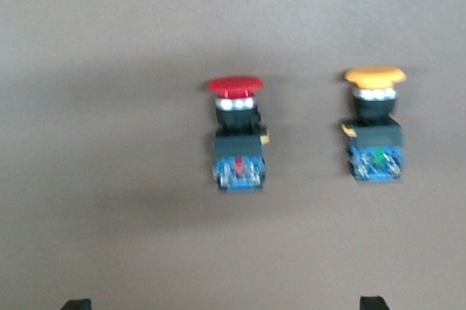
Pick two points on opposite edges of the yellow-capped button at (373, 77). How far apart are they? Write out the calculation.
Actual span: about 3.9 cm
Edge pixels: (345, 77), (405, 77)
Span in pixels = 405 - 345 = 60 px
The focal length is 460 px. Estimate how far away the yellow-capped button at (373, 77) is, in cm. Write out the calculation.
Distance from the camera = focal length * actual span / span in pixels = 460 * 3.9 / 60 = 29.9 cm
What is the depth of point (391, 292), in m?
0.369
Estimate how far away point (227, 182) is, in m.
0.315
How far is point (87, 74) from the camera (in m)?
0.328
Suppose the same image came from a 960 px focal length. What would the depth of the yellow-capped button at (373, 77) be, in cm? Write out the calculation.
Distance from the camera = focal length * actual span / span in pixels = 960 * 3.9 / 60 = 62.4 cm
